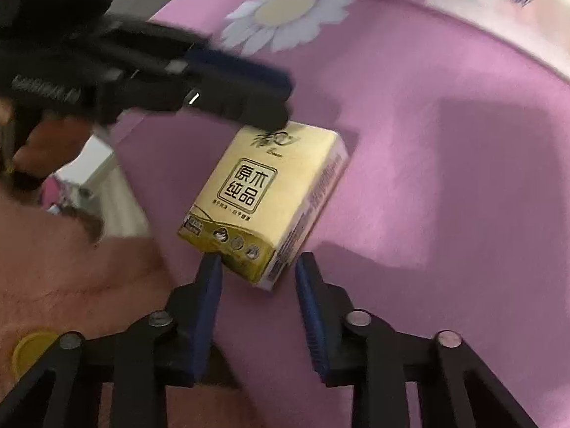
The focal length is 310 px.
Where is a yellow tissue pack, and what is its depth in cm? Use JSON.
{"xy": [264, 195], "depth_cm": 12.5}
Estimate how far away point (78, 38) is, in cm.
10.2
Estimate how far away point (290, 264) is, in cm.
12.9
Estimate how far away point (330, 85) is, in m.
0.172
